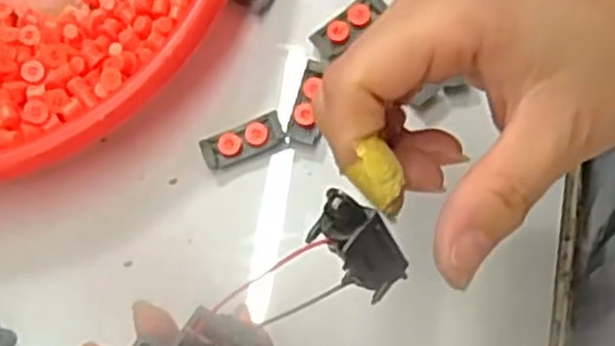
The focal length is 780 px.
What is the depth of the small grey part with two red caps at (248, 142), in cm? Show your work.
Edge pixels: (204, 162), (282, 128)
Real span ≈ 3.5 cm
Span in pixels = √((282 - 204)² + (162 - 128)²) = 85 px
Depth = focal length × real span / span in pixels = 780 × 3.5 / 85 = 32.1 cm
